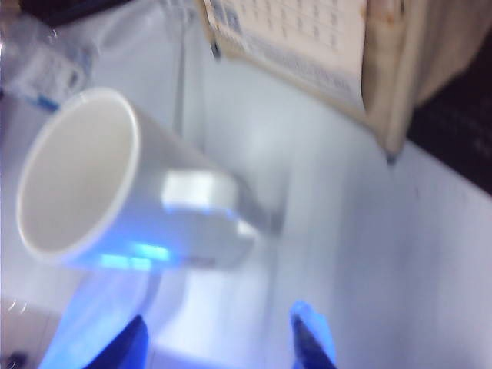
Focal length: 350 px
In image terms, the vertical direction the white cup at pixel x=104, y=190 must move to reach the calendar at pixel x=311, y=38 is up.
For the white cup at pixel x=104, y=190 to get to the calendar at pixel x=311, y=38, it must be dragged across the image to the right.
